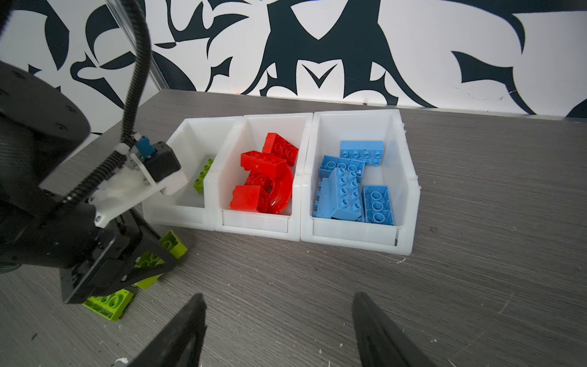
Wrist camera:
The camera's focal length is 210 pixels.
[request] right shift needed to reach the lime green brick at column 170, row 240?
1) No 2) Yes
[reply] 1
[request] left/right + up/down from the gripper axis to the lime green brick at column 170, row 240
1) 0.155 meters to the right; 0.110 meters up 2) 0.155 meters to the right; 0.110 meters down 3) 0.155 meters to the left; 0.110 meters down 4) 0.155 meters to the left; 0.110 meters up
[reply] 3
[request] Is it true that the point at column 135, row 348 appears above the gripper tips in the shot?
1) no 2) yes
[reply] 1
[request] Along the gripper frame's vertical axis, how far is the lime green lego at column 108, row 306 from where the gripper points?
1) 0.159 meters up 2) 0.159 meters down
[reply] 2
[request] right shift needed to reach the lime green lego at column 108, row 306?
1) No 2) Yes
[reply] 1
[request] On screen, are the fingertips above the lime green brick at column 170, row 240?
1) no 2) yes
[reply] 1
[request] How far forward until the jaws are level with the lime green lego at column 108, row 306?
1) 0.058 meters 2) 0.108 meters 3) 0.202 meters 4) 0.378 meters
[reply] 2
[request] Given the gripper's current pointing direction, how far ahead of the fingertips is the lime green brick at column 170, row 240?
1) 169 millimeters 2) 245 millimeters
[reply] 1
